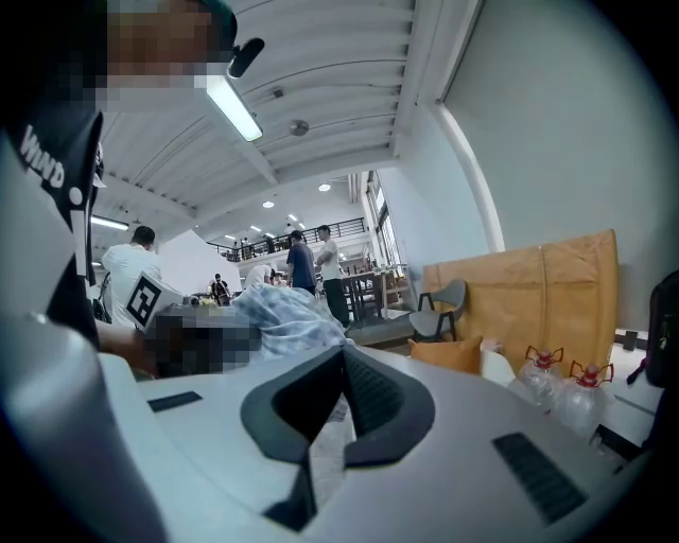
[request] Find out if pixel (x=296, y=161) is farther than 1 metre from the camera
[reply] yes
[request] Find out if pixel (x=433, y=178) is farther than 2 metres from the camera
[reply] no
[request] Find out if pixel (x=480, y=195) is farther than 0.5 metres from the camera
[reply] yes
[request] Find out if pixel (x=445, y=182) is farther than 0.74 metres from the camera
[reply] yes
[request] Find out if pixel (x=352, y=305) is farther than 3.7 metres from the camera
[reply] no
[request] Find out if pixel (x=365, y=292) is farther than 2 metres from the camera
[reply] yes
